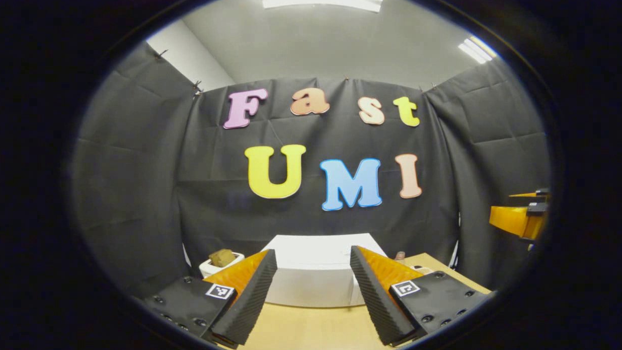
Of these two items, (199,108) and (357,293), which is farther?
(199,108)

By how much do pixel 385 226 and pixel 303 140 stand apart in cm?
72.6

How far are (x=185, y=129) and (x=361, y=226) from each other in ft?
4.319

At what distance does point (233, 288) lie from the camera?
0.063 m

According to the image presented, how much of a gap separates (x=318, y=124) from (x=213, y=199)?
0.785 meters

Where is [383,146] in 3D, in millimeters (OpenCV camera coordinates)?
(444, -201, 907)

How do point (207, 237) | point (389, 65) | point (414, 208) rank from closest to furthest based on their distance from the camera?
1. point (207, 237)
2. point (414, 208)
3. point (389, 65)

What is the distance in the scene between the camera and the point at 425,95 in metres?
0.997

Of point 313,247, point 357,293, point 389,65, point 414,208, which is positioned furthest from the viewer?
point 389,65

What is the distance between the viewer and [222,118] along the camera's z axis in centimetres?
89.5

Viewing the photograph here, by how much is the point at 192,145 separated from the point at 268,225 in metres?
0.736

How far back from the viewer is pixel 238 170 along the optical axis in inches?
32.21

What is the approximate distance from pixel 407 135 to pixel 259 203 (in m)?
1.052

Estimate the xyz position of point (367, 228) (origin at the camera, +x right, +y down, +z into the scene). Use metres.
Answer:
(0.308, 0.335, 0.801)

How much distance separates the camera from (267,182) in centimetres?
82.3

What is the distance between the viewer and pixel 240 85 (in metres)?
0.980

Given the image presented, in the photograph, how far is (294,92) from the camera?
0.988m

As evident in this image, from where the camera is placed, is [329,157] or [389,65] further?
[389,65]

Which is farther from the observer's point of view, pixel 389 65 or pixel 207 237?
pixel 389 65

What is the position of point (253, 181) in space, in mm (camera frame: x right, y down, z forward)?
(-303, 36, 815)

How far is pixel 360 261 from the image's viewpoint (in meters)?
0.108

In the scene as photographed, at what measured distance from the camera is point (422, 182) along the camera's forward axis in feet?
2.783

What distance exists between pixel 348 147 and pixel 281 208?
0.535 m
